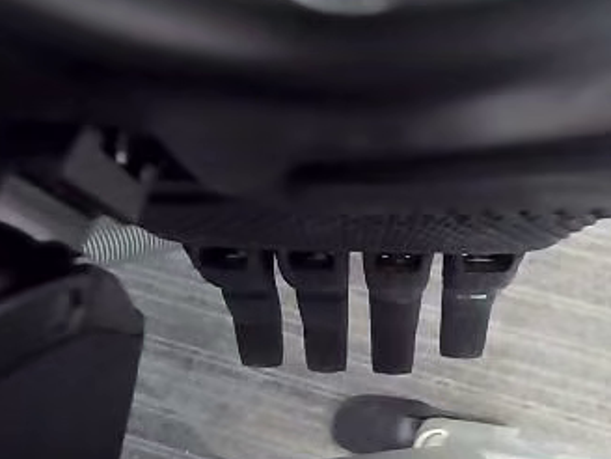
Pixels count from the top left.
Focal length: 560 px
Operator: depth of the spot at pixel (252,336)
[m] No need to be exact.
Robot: 0.15m
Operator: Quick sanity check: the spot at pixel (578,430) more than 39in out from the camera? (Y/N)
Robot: N
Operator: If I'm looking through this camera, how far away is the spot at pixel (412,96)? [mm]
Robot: 58mm
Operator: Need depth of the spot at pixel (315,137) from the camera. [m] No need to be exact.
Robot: 0.06m
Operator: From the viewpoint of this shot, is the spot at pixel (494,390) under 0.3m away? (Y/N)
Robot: N
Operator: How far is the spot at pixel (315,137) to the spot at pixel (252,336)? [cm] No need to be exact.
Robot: 10cm
